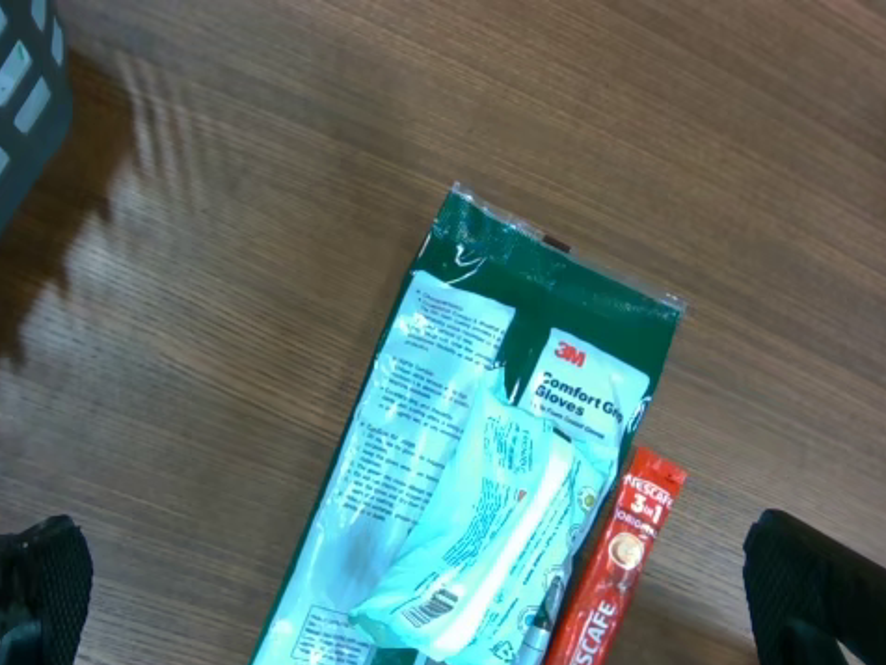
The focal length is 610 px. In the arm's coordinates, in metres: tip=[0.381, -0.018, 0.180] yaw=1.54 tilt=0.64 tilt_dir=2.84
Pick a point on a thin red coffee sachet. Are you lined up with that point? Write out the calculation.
Thin red coffee sachet: pixel (650, 485)
Where the gripper would land, going straight down: (348, 473)
Offset right in the image ≈ 0.151 m
Offset up in the image ≈ -0.007 m
Image right, in the arm's axes = (cos(yaw), sin(yaw)) = (cos(1.54), sin(1.54)) = (0.031, 1.000)
Image up, in the arm's axes = (-sin(yaw), cos(yaw)) = (-1.000, 0.031)
Move = offset right · image right + offset up · image up = 0.151 · (0.031, 1.000) + (-0.007) · (-1.000, 0.031) = (0.012, 0.151) m
Target = tip + move = (0.381, -0.018) + (0.012, 0.151) = (0.393, 0.133) m
Length of the move = √(0.012² + 0.151²) = 0.151 m
Lined up (within 0.02 m)? 0.151 ≥ 0.02, so no
